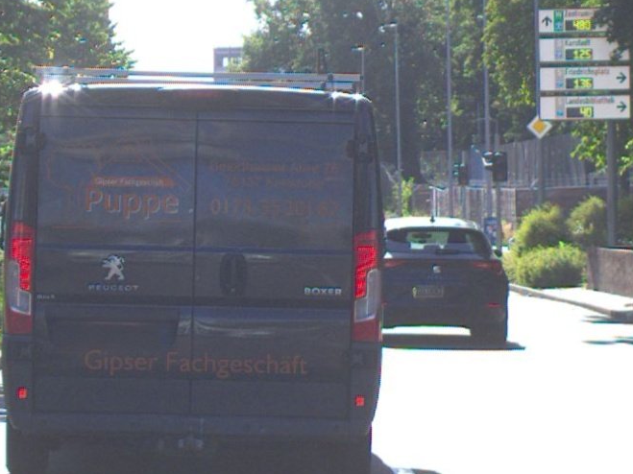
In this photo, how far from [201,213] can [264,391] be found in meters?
0.96

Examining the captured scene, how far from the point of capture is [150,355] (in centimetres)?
1678

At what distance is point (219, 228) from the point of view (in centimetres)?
1680

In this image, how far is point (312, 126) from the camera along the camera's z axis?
16.8 m

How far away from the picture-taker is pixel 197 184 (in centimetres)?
1681

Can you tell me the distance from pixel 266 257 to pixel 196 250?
0.37 meters

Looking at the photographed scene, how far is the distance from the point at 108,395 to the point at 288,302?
3.40ft

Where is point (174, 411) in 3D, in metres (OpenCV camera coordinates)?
(-0.73, 0.89, 16.85)

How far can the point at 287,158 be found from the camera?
16869mm

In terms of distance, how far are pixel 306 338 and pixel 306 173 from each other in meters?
0.84

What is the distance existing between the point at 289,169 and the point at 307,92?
0.41m

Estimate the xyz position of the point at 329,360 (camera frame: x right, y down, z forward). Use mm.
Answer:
(70, 629, 16842)

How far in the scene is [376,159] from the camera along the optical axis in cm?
1687

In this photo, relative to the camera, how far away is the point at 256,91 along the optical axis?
19251mm

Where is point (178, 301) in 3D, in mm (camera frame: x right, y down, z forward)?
(-711, 330, 16877)

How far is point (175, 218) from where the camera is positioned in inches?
661

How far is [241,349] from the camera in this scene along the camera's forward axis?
55.2 feet
